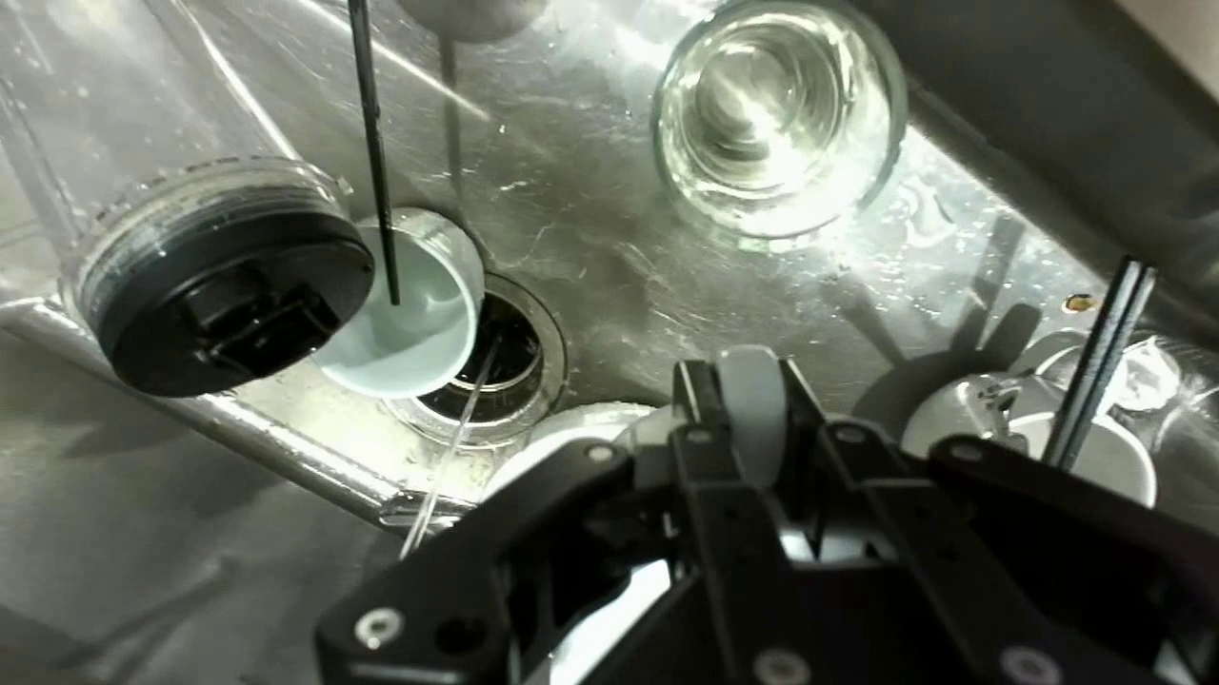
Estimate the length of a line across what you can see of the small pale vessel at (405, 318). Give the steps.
Physical size ≈ 9.8 cm
Edges: (376, 398), (443, 216)
Apparent size = sqrt((443 - 376)^2 + (398 - 216)^2) = 194 px
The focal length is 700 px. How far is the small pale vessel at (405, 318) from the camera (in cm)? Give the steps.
Depth = focal length * physical size / apparent size = 700 * 9.8 / 194 = 35.4 cm
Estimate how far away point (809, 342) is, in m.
0.407
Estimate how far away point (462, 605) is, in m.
0.087
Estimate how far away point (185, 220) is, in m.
0.226
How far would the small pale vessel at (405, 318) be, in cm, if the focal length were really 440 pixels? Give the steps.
Depth = focal length * physical size / apparent size = 440 * 9.8 / 194 = 22.2 cm
